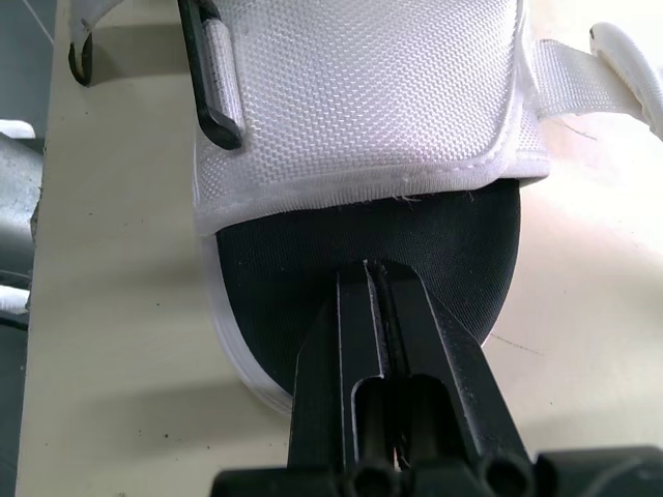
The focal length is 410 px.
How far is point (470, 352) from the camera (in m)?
0.07
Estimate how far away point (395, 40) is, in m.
0.10
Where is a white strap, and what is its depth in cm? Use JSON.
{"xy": [615, 80], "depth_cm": 12.1}
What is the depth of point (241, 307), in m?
0.10
